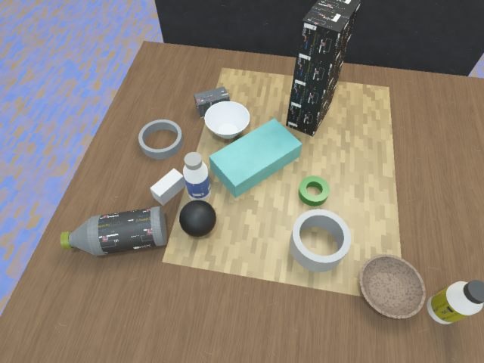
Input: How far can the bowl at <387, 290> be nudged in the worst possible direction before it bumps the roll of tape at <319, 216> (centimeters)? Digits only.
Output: 3
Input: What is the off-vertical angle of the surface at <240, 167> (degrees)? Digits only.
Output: 90
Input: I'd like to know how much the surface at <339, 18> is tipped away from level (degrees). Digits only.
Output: 0
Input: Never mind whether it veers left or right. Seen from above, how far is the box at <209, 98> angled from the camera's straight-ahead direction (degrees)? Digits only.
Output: 69
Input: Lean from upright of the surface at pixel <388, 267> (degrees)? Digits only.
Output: 44
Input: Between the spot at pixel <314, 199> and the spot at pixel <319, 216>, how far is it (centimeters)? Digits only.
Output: 5
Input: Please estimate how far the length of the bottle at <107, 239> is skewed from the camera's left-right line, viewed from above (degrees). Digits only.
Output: 10
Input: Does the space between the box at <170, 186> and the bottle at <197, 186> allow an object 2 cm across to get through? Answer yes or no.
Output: no
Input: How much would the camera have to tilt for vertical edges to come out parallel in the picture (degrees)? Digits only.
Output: 57
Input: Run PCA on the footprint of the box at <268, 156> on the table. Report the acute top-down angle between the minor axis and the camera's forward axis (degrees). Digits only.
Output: 37
